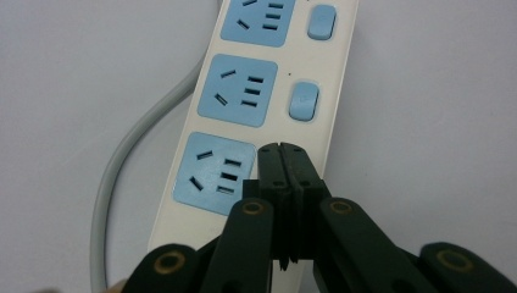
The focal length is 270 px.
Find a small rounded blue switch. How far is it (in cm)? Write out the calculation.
Position in the image: (303, 101)
Edge pixels: (299, 120), (307, 82)
Size in the image = √((307 − 299)² + (120 − 82)²) = 39 px
True size ≈ 1.9 cm
Distance = focal length × true size ÷ size in the image = 270 × 1.9 ÷ 39 = 13.2 cm
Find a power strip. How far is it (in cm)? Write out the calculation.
Position in the image: (256, 115)
Edge pixels: (191, 106), (328, 146)
Size in the image = √((328 − 191)² + (146 − 106)²) = 143 px
True size ≈ 6.9 cm
Distance = focal length × true size ÷ size in the image = 270 × 6.9 ÷ 143 = 13.0 cm
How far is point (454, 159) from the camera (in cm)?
13.6
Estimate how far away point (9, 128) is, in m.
0.18
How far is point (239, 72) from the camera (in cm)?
13.1
